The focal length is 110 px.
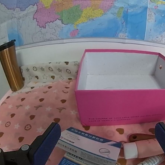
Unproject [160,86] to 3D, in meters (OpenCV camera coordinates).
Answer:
(0.268, 0.011, 0.330)

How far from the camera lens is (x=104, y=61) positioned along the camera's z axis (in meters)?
0.393

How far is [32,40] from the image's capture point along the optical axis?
1.413ft

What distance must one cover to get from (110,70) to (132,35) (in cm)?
15.7

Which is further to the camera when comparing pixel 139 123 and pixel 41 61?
pixel 41 61

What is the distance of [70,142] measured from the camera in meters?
0.169

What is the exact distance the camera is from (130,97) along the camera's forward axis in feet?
0.615

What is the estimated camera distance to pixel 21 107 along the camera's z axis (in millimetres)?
320

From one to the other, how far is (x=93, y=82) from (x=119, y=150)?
0.835ft

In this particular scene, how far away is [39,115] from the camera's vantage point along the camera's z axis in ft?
0.940

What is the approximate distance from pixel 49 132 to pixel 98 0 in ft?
1.336

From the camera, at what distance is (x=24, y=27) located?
40.5 cm

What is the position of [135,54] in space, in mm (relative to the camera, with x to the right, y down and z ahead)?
(183, -104, 362)

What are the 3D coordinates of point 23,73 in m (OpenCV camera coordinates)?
(-0.271, -0.046, 0.469)

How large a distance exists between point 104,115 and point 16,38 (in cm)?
49.1

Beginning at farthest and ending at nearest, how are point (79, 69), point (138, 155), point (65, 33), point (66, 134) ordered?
point (65, 33) → point (79, 69) → point (66, 134) → point (138, 155)

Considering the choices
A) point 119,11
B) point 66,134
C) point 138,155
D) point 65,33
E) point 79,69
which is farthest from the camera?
point 65,33

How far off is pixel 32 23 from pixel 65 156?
1.523 ft

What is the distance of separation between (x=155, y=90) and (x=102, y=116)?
0.117m

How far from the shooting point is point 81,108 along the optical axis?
213 millimetres

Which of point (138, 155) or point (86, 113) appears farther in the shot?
point (86, 113)

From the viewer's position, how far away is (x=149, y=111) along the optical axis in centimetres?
20.4

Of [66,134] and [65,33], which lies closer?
[66,134]
